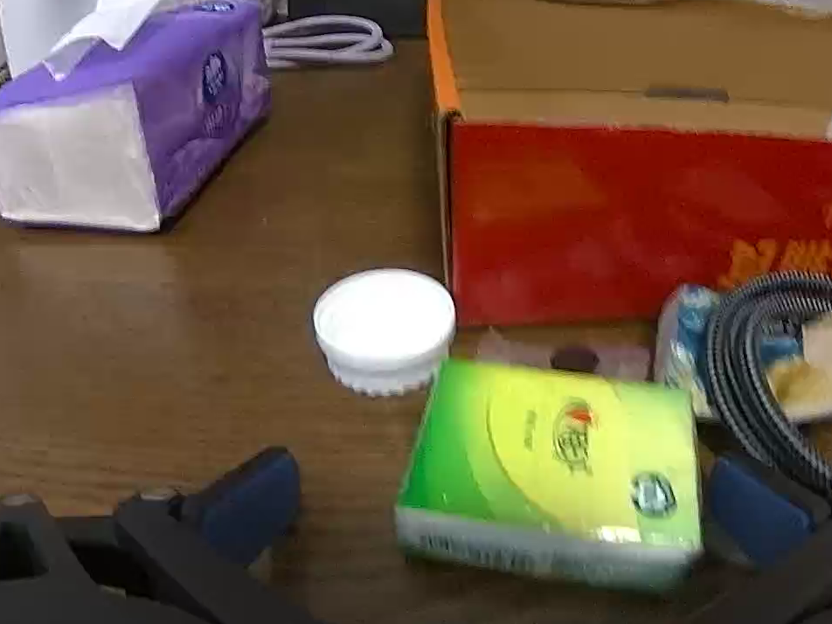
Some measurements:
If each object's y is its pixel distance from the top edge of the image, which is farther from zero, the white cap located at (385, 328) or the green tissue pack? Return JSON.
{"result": "the green tissue pack"}
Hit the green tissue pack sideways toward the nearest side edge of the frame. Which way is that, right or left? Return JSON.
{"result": "right"}
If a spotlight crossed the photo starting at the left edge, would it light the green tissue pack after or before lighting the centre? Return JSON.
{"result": "after"}
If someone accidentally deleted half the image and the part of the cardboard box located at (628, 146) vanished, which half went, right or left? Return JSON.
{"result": "right"}
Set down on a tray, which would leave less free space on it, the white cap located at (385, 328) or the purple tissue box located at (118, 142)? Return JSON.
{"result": "the purple tissue box"}
